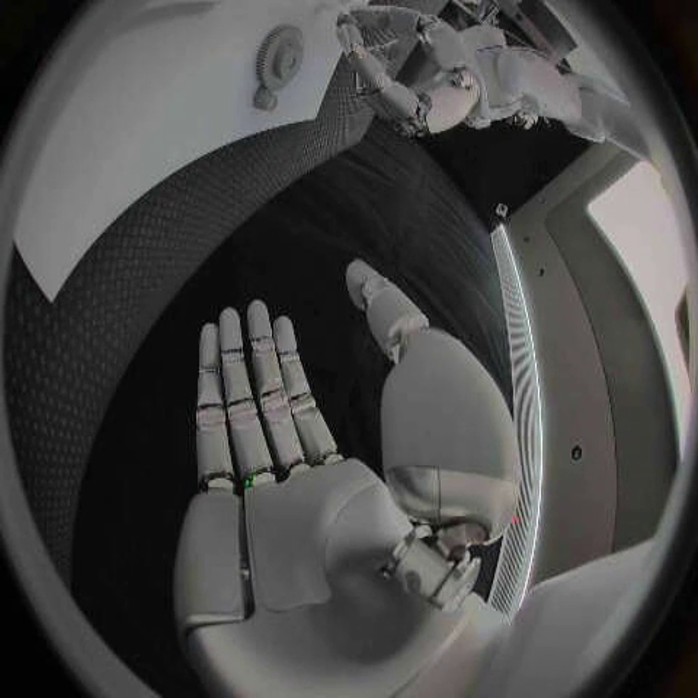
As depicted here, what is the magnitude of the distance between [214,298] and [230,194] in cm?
11.2

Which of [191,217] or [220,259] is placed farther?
[220,259]

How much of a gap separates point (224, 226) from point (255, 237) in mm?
60

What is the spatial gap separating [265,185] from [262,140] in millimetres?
85

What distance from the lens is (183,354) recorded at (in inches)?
7.46

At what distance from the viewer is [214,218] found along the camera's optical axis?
19.4cm

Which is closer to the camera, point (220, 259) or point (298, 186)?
point (220, 259)

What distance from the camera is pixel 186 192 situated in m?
0.13

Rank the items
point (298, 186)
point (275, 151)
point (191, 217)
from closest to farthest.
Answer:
point (191, 217)
point (275, 151)
point (298, 186)

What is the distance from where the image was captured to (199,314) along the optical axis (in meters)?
0.21

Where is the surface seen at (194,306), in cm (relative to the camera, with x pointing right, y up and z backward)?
(-19.4, 4.4, -20.7)

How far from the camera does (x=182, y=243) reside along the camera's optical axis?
16.2 cm

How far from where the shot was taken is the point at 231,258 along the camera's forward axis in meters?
0.25

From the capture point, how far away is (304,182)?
36.9cm

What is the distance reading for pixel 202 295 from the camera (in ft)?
0.71

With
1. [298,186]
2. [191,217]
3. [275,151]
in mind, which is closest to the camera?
[191,217]

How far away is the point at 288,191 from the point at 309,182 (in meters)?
0.07

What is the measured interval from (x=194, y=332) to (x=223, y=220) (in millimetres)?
126

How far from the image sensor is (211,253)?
23.1 centimetres

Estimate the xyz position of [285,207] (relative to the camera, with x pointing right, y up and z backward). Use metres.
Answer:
(-0.111, 0.215, -0.327)

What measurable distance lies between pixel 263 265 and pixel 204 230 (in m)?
0.11

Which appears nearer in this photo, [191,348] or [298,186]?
[191,348]

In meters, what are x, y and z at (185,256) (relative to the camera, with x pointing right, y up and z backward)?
(-0.189, 0.088, -0.178)
